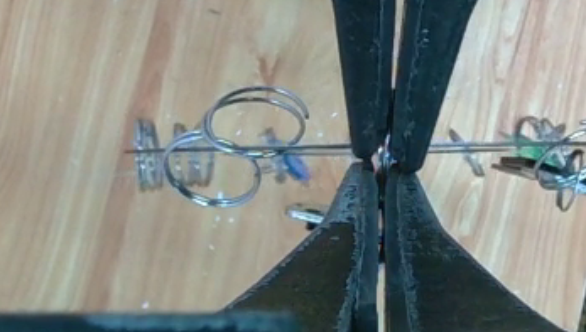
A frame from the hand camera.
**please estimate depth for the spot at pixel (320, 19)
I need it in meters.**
Approx. 0.413 m

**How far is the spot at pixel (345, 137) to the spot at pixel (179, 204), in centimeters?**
Approx. 9.9 cm

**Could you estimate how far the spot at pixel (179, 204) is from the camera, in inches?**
Approx. 16.6 in

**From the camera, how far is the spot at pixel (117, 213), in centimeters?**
Approx. 42.6 cm

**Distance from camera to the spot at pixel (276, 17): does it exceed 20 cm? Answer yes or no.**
Yes

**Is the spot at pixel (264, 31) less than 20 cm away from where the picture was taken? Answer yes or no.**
No

